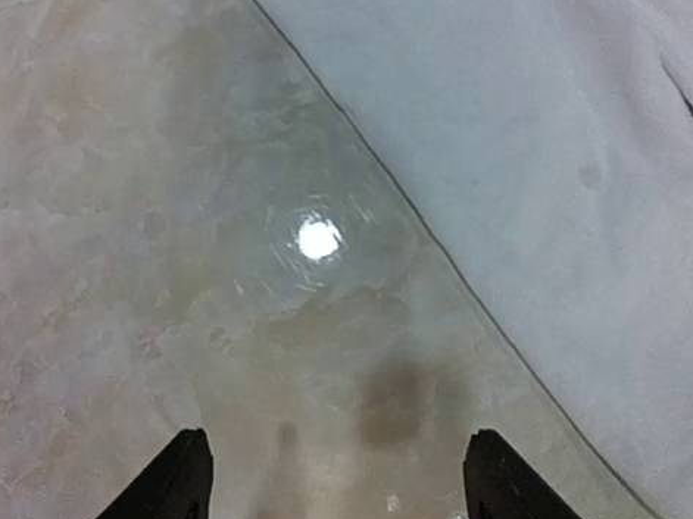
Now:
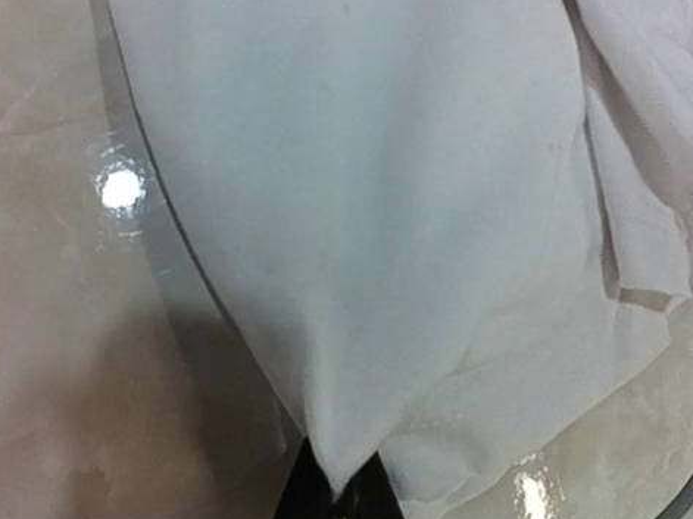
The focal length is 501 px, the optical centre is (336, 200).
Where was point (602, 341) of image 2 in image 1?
out of view
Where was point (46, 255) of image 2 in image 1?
[400, 464]
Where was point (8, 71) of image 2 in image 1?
[346, 374]
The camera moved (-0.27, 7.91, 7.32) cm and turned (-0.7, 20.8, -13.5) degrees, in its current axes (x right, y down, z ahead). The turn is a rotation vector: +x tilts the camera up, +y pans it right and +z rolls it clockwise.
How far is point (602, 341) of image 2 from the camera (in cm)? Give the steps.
Same point in image 1: out of view, so can't triangulate
Depth ≈ 12.4 cm
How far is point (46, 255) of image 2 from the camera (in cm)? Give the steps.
Same point in image 1: (400, 464)
Lens distortion: too large to triangulate
Depth ≈ 8.5 cm
